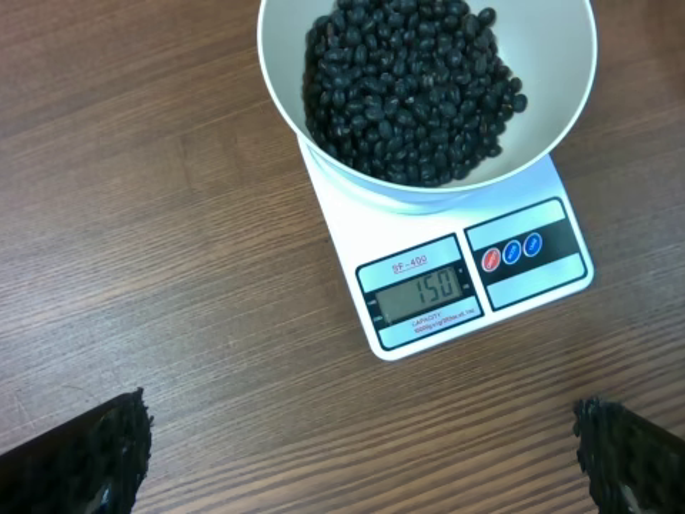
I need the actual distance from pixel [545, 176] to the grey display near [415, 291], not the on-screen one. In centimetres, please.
Around 11.3 cm
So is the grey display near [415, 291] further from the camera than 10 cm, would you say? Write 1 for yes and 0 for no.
1
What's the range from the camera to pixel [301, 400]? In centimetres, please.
Around 29.6 cm
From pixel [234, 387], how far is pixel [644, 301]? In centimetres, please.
Around 27.6 cm
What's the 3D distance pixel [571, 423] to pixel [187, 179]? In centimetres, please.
Around 30.2 cm
